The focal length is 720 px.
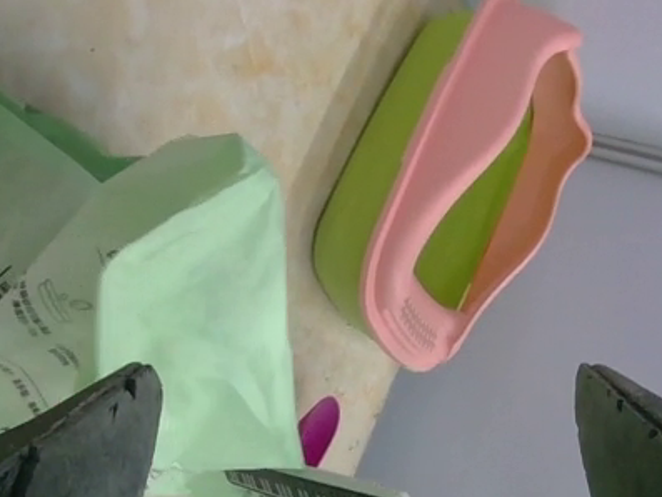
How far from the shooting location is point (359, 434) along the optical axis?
3.025ft

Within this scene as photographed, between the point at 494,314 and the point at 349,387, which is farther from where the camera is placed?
the point at 494,314

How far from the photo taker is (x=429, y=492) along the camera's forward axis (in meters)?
0.981

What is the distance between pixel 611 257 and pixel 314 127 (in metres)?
0.554

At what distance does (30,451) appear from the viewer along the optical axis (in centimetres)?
9.5

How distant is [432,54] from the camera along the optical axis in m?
0.684

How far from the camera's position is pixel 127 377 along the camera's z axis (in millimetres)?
133

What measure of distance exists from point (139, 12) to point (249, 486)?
27.7 centimetres

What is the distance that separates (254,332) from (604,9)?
65.6cm

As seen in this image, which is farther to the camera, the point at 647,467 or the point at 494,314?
the point at 494,314

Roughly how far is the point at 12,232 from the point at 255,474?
0.135 m

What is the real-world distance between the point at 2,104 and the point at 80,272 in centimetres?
12.4

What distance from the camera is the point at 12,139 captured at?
29.4cm

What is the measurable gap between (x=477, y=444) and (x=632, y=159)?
455 mm

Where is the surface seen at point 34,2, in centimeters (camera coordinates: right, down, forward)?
(-14.7, -12.2, 37.0)

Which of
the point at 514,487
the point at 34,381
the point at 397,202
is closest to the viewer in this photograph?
the point at 34,381

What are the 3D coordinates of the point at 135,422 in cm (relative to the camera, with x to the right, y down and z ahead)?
(-3.6, 3.2, 13.2)

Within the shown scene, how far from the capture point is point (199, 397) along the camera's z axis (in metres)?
0.265

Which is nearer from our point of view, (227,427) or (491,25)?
(227,427)

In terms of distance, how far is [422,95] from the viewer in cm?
65.9

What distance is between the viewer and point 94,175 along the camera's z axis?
281 millimetres

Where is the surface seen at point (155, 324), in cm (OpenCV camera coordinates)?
(-5.7, 2.5, 23.9)

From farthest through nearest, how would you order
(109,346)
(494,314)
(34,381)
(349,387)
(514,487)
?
(494,314), (514,487), (349,387), (34,381), (109,346)
